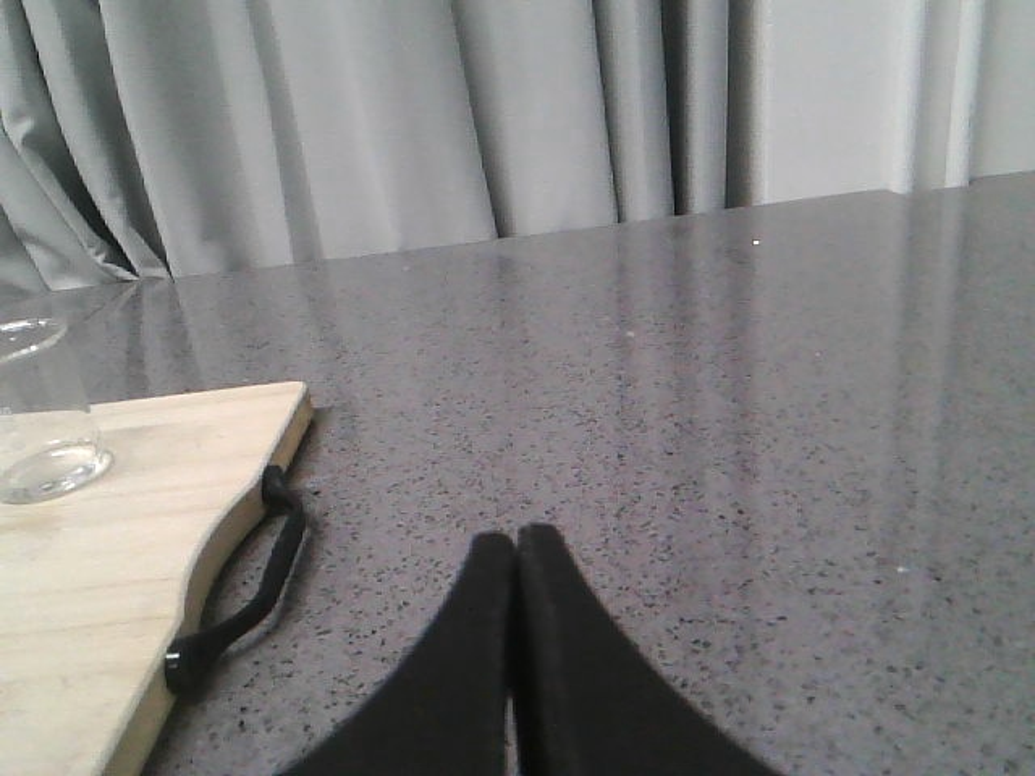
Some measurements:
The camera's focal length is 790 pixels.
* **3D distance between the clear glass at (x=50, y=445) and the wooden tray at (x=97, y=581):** 0.086 metres
